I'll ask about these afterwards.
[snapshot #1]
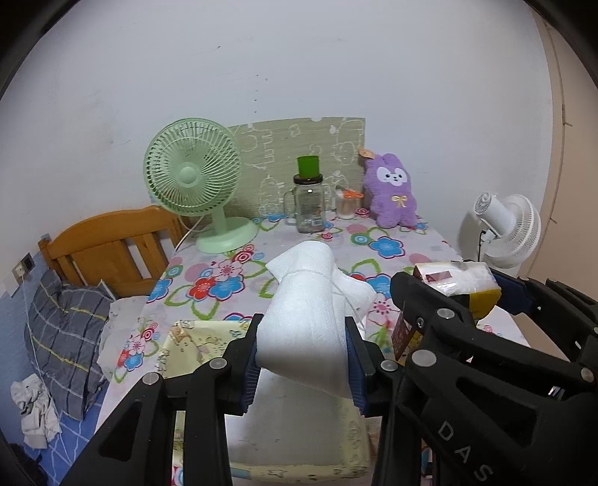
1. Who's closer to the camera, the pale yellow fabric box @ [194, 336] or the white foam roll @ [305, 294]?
The white foam roll.
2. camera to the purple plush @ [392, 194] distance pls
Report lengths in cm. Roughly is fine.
55 centimetres.
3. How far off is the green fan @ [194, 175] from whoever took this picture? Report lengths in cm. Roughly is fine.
39 centimetres.
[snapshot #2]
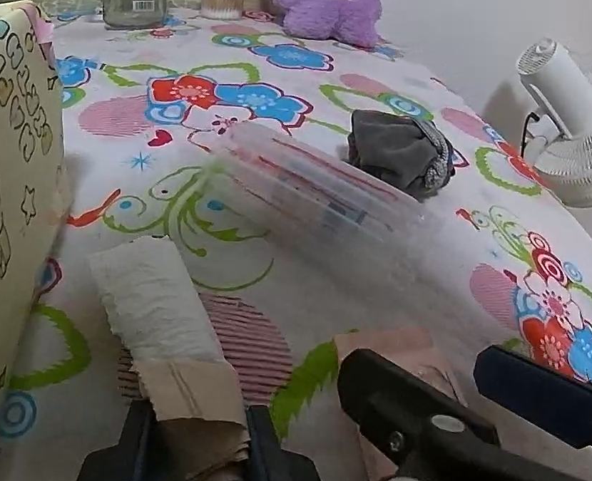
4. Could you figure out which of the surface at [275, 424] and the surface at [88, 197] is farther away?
The surface at [88, 197].
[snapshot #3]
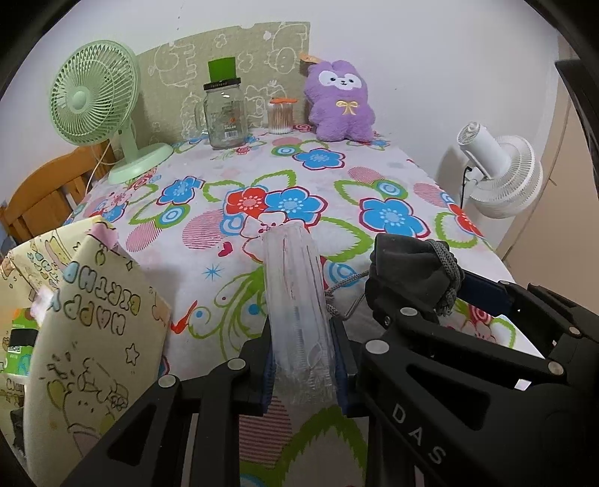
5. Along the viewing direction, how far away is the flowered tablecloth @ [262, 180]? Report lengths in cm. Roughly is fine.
30 centimetres.
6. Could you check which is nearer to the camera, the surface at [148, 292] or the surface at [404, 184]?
The surface at [148, 292].
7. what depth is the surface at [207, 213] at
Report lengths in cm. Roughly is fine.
25 centimetres.
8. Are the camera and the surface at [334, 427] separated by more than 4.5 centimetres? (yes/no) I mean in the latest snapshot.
Yes.
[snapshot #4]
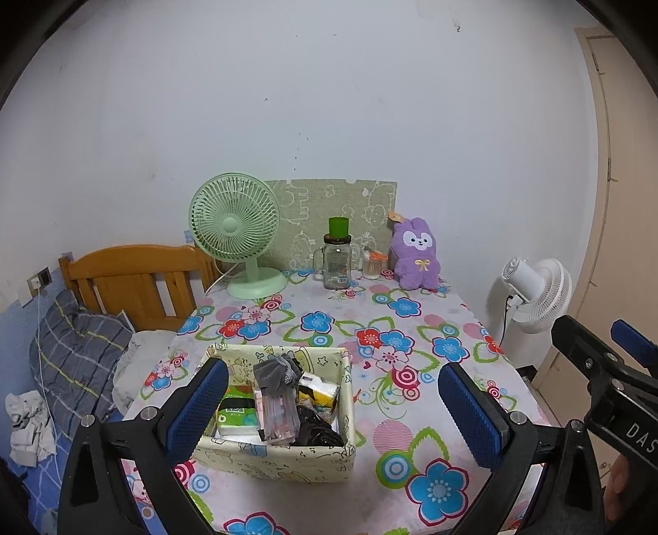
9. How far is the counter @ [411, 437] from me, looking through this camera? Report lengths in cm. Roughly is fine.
30 centimetres.
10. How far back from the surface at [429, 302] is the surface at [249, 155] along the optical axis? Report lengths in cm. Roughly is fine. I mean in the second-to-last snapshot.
25 centimetres.
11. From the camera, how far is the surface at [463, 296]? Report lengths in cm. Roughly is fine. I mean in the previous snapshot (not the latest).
12 centimetres.
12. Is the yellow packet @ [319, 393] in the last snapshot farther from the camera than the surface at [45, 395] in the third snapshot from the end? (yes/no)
Yes.
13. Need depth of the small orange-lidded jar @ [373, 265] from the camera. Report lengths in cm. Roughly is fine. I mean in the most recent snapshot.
73 centimetres.
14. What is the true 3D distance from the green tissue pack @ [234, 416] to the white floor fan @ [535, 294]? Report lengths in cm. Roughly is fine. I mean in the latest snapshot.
92 centimetres.
